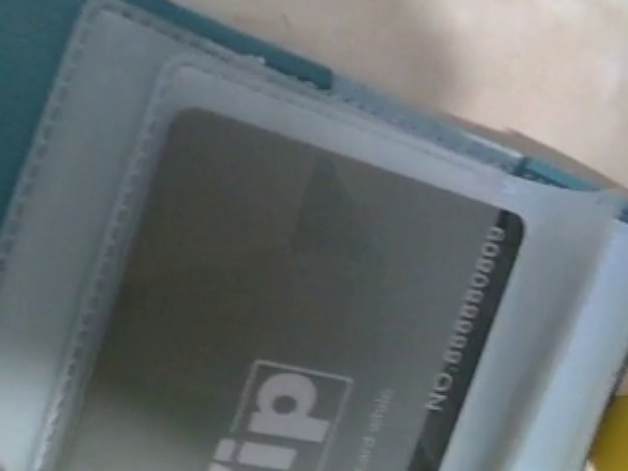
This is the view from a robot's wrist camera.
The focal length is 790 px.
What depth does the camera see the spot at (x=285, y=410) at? approx. 103 millimeters
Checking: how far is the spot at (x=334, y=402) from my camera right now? approx. 107 millimeters
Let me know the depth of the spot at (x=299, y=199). approx. 98 millimeters
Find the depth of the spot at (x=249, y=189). approx. 94 millimeters
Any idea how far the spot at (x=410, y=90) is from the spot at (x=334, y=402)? approx. 46 millimeters
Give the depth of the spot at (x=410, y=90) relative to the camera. approx. 116 millimeters
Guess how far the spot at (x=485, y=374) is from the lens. approx. 123 millimeters
